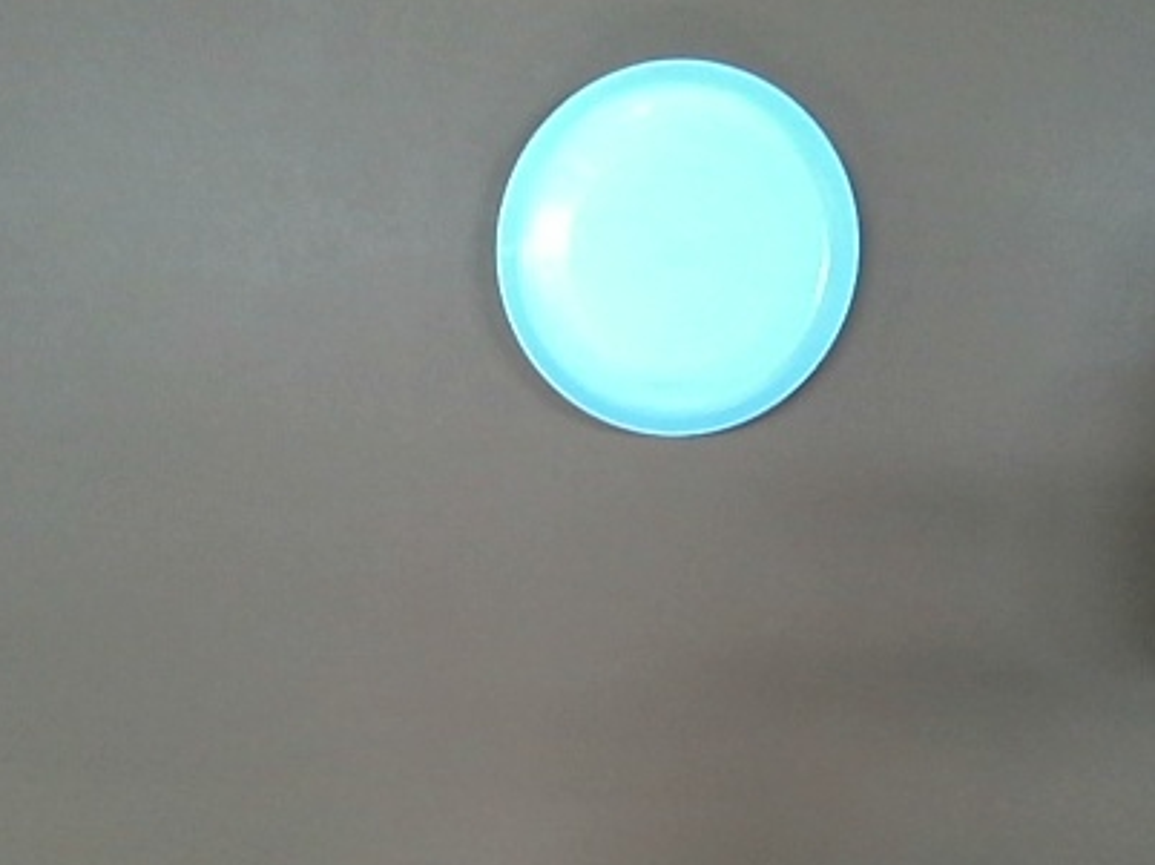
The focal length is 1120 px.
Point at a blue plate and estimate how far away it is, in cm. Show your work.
Position in the image: (676, 251)
Endpoints: (678, 61), (678, 435)
Apparent size = 435 - 61 = 374 px
Actual size ≈ 18.5 cm
Depth = focal length * actual size / apparent size = 1120 * 18.5 / 374 = 55.4 cm
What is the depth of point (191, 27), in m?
0.567
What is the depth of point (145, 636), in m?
0.646
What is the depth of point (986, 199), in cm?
57.5
